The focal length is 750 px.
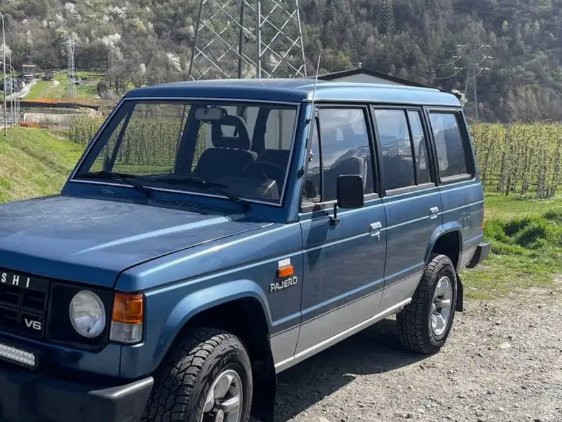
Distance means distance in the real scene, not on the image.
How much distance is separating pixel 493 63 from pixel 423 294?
234 feet

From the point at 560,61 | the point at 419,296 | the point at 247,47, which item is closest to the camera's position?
the point at 419,296

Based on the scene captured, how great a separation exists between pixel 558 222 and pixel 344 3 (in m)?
62.3

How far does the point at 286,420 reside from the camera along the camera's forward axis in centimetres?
488

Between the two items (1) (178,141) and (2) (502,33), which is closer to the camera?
(1) (178,141)

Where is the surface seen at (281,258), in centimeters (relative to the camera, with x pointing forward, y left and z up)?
(419, 0, -26)

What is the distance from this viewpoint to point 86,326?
3.34 m

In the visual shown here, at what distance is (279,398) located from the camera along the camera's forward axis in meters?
5.27

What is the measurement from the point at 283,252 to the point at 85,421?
4.96 ft

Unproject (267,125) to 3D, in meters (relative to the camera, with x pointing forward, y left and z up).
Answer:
(4.78, 0.09, 0.54)

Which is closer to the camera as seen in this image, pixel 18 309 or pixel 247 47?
pixel 18 309

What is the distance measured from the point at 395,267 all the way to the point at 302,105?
5.14 feet

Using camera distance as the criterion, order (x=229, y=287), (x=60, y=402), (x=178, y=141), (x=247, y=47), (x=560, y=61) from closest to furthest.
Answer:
(x=60, y=402), (x=229, y=287), (x=178, y=141), (x=247, y=47), (x=560, y=61)

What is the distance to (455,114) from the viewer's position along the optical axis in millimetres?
6995

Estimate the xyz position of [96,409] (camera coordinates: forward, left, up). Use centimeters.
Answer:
(313, 78, -84)

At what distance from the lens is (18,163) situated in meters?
24.7

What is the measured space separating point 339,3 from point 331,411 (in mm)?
69685

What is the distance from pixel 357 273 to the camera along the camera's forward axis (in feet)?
16.5

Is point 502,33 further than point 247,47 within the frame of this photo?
Yes

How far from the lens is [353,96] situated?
5.25m

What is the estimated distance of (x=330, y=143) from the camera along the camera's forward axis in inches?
192

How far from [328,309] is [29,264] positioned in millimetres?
2006

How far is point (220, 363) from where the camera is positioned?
12.1 feet
